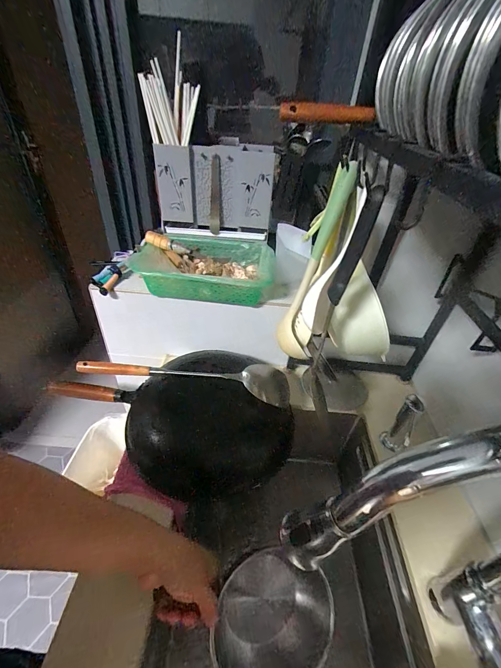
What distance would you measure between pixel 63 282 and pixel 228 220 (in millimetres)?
543

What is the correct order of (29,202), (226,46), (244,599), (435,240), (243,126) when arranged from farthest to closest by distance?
(29,202) > (243,126) > (435,240) > (244,599) > (226,46)

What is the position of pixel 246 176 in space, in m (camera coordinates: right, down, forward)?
(-0.008, -0.282, 0.541)

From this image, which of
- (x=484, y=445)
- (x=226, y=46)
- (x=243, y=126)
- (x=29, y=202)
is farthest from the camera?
(x=29, y=202)

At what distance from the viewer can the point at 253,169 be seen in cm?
53.3

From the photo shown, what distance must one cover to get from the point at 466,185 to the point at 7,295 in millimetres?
1075

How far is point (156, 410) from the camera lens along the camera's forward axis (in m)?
0.522

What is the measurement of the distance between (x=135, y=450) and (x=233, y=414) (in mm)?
172

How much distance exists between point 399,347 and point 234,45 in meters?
0.569

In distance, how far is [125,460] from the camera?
497 millimetres

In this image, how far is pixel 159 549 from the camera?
1.126ft

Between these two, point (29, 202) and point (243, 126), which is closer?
point (243, 126)

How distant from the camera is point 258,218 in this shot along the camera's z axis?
58.9 cm

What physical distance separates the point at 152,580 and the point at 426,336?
0.591m

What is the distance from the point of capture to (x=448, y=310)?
55.8 cm

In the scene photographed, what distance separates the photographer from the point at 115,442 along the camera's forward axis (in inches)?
26.45

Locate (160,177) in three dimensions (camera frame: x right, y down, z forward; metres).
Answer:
(-0.164, -0.283, 0.551)

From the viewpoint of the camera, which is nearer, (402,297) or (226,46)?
(226,46)

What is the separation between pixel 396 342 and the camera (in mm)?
636

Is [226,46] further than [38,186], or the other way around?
[38,186]

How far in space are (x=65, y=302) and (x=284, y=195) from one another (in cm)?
70.2

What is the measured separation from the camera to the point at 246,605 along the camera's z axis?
416mm

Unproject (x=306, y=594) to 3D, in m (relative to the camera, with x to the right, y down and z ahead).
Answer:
(0.074, 0.344, 0.400)
